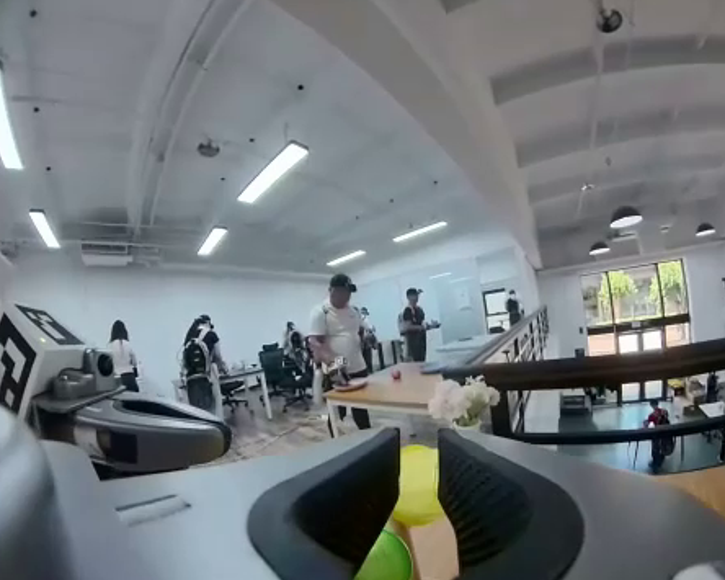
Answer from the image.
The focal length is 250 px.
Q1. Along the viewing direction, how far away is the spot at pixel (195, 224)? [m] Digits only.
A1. 4.75

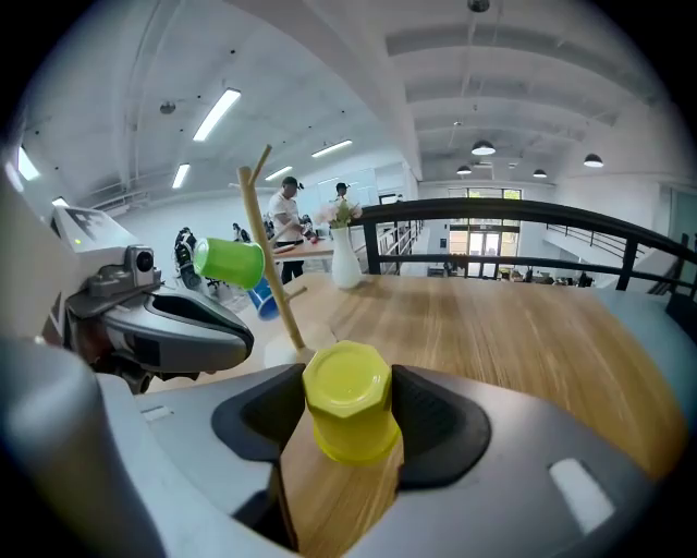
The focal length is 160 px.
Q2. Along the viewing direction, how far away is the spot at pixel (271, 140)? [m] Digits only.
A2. 3.52

